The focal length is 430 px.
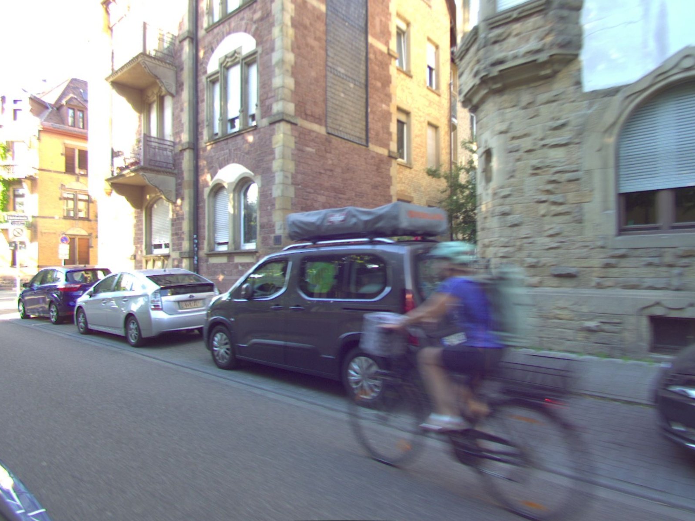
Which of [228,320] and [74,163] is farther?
[74,163]

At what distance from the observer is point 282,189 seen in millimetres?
11294

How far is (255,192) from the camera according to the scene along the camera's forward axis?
41.6 feet

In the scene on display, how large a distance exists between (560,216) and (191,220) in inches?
430

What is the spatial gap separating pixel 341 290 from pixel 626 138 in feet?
16.2

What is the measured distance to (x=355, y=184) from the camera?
13.6 meters

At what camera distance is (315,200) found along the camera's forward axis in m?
12.3

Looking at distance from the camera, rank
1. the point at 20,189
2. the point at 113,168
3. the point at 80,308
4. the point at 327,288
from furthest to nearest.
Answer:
the point at 20,189
the point at 113,168
the point at 80,308
the point at 327,288

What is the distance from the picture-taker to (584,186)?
6721mm

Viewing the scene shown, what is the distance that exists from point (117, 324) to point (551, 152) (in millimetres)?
8700

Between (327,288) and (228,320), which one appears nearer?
(327,288)

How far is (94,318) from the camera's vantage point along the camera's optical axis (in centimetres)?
945

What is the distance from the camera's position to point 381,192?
14.7 meters

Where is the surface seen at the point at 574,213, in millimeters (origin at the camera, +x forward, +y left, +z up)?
(6839, -3561, 724)

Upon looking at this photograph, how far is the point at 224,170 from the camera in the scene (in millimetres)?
12920

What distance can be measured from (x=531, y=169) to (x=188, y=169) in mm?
10653

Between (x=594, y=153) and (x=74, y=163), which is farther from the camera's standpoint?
(x=74, y=163)

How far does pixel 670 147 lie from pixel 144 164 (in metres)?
13.4

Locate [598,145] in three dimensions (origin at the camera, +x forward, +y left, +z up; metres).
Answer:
(6.61, -3.81, 1.71)

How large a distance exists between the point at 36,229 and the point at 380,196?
28640mm

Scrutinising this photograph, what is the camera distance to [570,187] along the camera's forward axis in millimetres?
6840

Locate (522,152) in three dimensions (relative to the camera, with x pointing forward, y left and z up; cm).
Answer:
(737, -298, 178)

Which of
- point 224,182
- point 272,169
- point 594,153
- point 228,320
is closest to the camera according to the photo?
point 228,320
